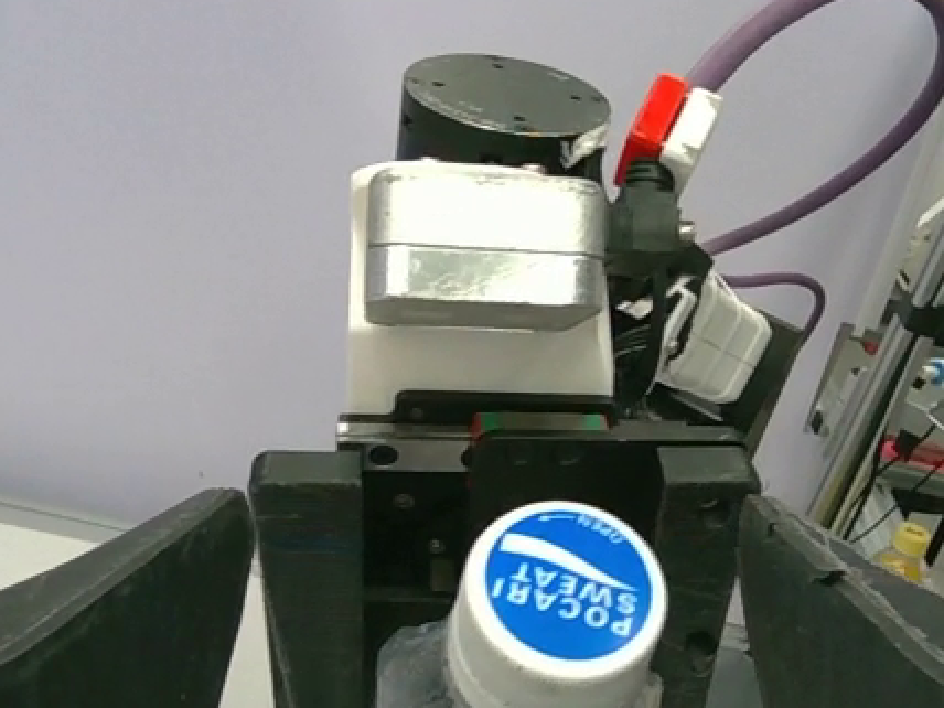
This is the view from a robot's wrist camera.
[request] Is the blue label at column 565, row 567 rightward of where the gripper currently is?
[reply] yep
[request] Depth to the blue label at column 565, row 567, please. Reply in plain English.
[reply] It's about 13.8 cm away.
